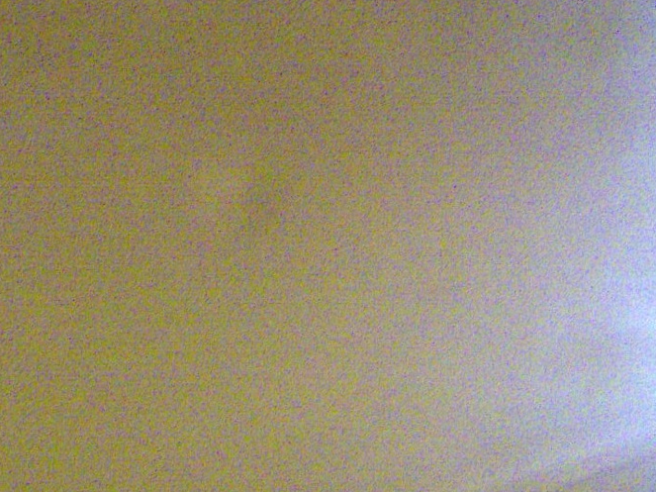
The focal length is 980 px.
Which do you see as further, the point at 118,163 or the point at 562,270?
the point at 562,270

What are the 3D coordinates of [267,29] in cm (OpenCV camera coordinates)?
(-21, -73, 337)

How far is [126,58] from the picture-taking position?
9.77 ft

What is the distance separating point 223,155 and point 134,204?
385 mm

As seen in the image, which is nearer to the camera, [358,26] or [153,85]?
[153,85]

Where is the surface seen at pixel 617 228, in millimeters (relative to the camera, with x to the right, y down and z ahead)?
(1420, -88, 4860)

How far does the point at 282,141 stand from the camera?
345 centimetres

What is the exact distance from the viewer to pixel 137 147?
120 inches

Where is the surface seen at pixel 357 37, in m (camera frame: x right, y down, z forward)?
(0.11, -0.75, 3.63)

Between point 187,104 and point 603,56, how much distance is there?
249cm

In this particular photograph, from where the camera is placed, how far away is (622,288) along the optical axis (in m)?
4.84

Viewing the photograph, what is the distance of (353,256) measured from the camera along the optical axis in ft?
11.8

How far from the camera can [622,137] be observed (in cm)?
486

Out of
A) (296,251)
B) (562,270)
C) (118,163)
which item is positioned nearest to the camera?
(118,163)

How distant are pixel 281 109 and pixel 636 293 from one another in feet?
7.68

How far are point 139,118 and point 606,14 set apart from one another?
2.65m

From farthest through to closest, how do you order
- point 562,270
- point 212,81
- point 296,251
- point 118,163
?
point 562,270
point 296,251
point 212,81
point 118,163

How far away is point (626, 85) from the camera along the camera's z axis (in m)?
4.90

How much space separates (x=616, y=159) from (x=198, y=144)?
2.50m

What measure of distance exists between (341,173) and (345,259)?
0.99 ft

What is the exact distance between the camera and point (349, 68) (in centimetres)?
361

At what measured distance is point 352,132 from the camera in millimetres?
3639

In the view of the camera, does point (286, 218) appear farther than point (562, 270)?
No
